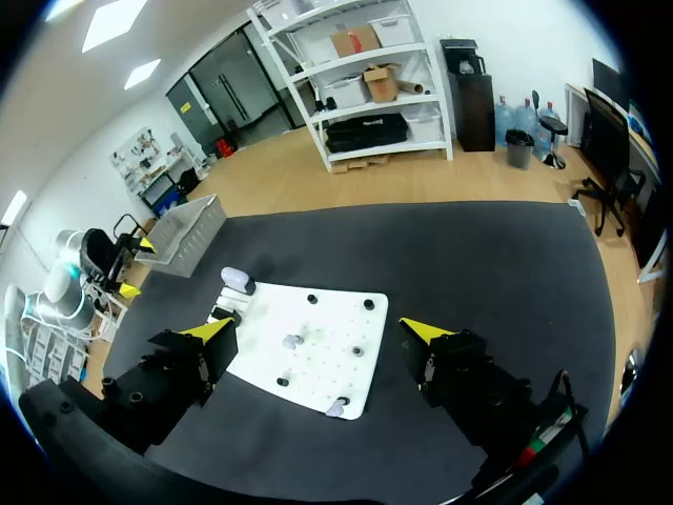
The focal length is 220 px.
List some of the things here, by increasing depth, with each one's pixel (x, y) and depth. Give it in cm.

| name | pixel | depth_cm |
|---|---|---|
| white pegboard | [311, 348] | 25.7 |
| gray plastic crate | [180, 239] | 68.2 |
| cardboard box | [381, 81] | 121.4 |
| white metal shelf | [404, 99] | 130.9 |
| white plastic bin | [351, 91] | 137.8 |
| white plastic bin | [424, 122] | 144.9 |
| white metal shelf | [408, 145] | 164.7 |
| black duffel bag | [367, 132] | 174.4 |

